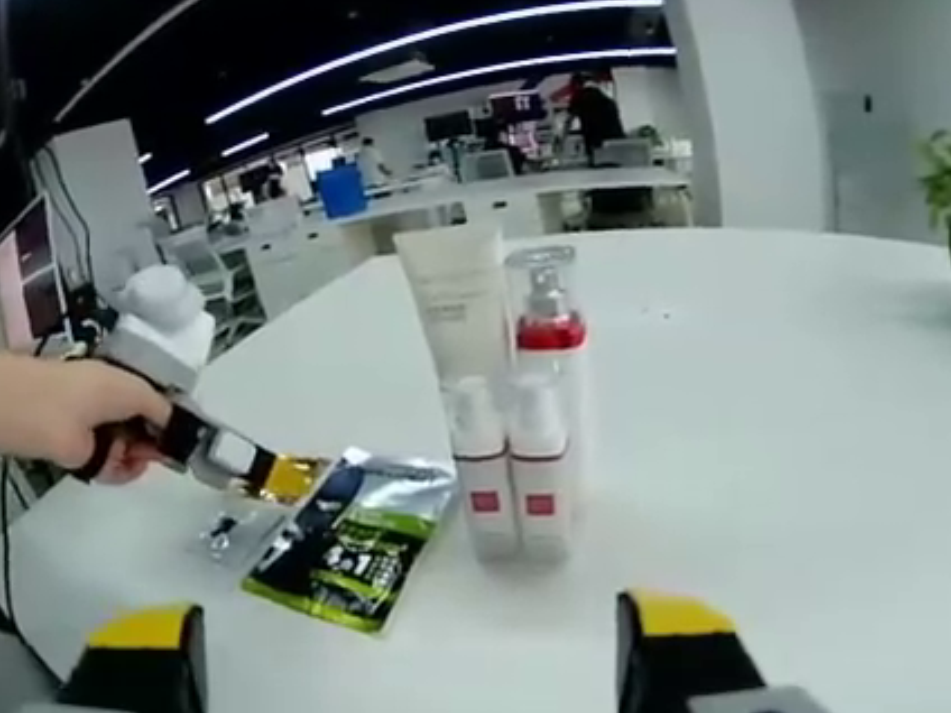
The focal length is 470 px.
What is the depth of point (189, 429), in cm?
27.9
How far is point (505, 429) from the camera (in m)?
0.229
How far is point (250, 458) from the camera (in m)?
0.306
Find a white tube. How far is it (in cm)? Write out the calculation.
Position in the image: (449, 263)
Opposite edges: (418, 307), (506, 300)
Apparent span = sqrt((506 - 418)^2 + (307 - 300)^2) = 88 px
True span: about 4.9 cm
Depth = focal length * true span / apparent span = 470 * 4.9 / 88 = 26.2 cm
